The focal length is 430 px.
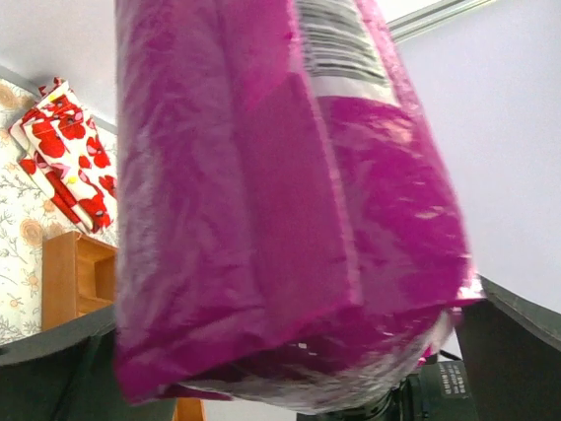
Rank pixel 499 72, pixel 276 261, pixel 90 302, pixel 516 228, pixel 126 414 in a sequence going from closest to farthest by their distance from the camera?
pixel 276 261
pixel 126 414
pixel 90 302
pixel 516 228
pixel 499 72

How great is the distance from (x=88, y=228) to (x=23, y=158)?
127 mm

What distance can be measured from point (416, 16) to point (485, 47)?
0.145 metres

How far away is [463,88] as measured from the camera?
0.759 m

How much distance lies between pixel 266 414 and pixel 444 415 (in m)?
0.580

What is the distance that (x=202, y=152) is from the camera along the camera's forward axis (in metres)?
0.076

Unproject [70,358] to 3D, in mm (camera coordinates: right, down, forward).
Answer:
(-37, 26, 79)

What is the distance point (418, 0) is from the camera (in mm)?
771

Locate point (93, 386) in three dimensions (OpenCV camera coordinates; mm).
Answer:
(-36, 34, 85)

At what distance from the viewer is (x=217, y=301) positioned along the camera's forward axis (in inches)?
2.83

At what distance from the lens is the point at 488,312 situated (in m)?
0.105

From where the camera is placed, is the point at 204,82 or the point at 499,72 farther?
the point at 499,72

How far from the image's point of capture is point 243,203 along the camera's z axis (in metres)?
0.074

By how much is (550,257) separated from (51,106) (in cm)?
81.5

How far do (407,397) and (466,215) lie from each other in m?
0.504

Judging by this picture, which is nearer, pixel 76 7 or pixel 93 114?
pixel 76 7

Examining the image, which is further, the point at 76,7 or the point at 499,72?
the point at 499,72

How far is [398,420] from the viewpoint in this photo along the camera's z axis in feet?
0.947

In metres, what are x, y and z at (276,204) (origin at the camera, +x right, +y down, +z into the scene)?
(0.000, -0.001, 0.072)

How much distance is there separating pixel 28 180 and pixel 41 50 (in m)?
0.200

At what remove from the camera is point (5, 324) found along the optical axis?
0.505 metres

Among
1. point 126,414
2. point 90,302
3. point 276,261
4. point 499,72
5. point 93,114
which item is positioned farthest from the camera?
point 93,114

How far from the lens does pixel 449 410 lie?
0.269 metres
